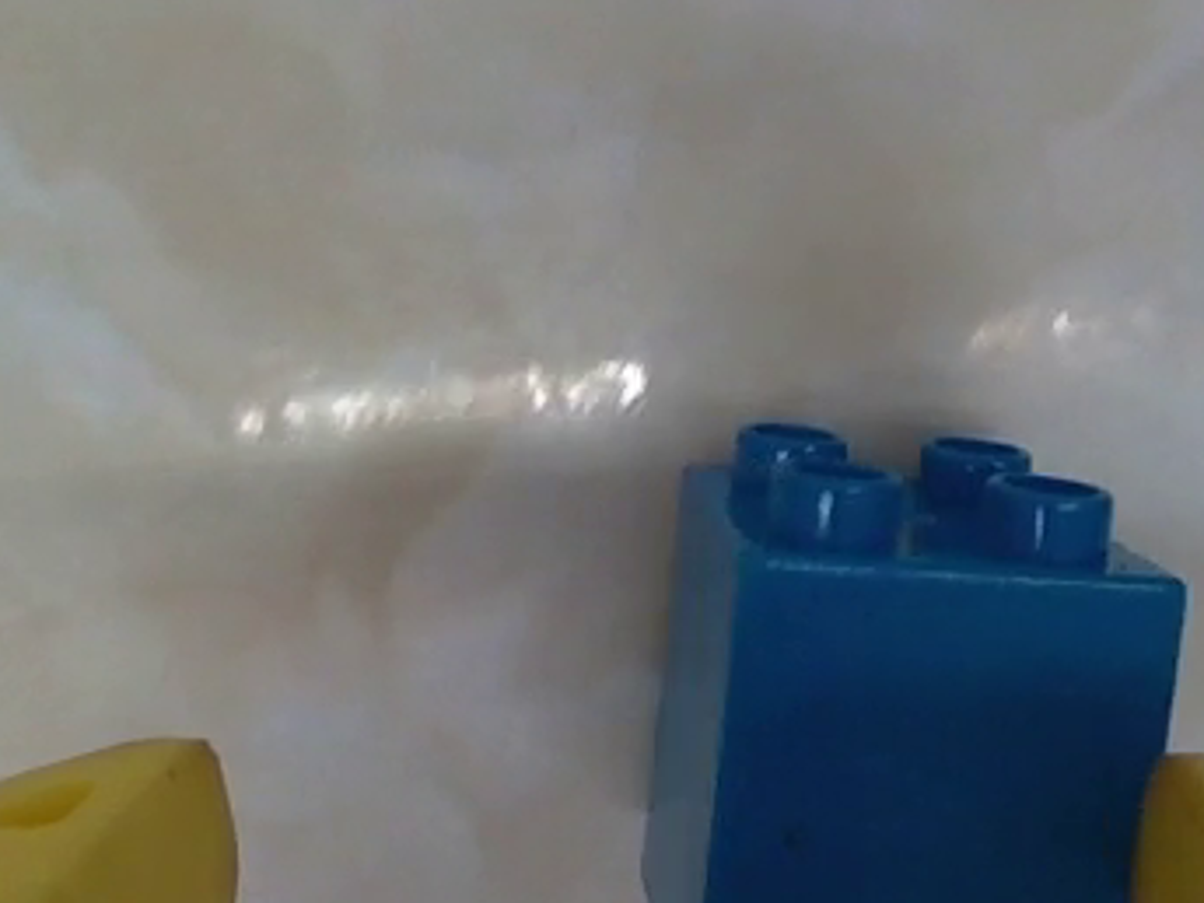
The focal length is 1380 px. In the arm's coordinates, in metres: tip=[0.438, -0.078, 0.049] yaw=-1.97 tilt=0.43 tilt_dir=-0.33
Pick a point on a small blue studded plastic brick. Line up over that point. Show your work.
Small blue studded plastic brick: pixel (915, 789)
Where the gripper would land: (687, 791)
Gap right in the image: about 0.016 m
Gap up in the image: about 0.000 m
Image right, in the arm's axes = (cos(yaw), sin(yaw)) = (cos(-1.97), sin(-1.97)) = (-0.389, -0.921)
Image up, in the arm's axes = (-sin(yaw), cos(yaw)) = (0.921, -0.389)
Move = gap right * image right + gap up * image up = 0.016 * (-0.389, -0.921) + 0.000 * (0.921, -0.389) = (-0.006, -0.015) m
Target = tip + move = (0.438, -0.078) + (-0.006, -0.015) = (0.432, -0.093) m
Distance to move = sqrt((-0.006)^2 + (-0.015)^2) = 0.016 m
Lined up to begin with (within 0.02 m)? 0.016 < 0.02, so yes
